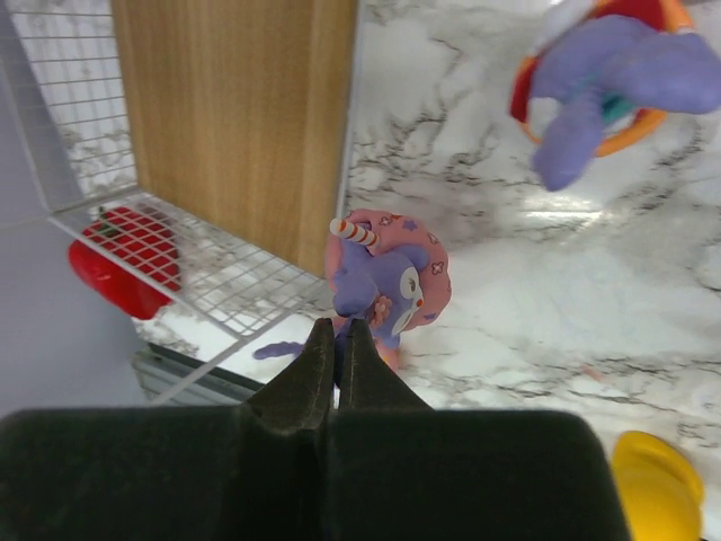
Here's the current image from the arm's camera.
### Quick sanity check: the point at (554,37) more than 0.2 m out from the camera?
nope

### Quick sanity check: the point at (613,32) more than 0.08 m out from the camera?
yep

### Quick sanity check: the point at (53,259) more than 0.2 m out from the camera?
yep

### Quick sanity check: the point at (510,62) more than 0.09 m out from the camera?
yep

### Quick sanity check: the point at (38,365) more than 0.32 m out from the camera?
yep

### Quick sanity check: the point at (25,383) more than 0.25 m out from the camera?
yep

